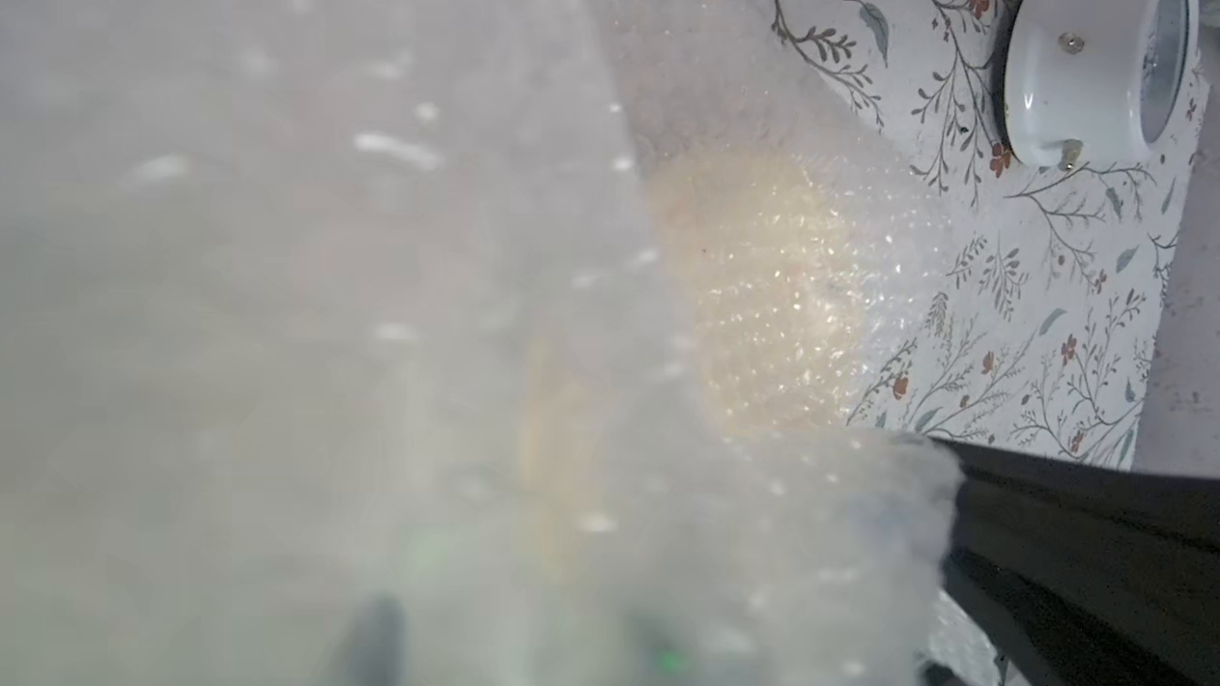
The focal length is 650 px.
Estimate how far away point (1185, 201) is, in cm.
47.9
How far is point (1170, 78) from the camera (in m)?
0.294
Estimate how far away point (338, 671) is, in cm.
15.9
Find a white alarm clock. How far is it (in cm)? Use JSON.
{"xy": [1100, 66], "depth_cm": 27.1}
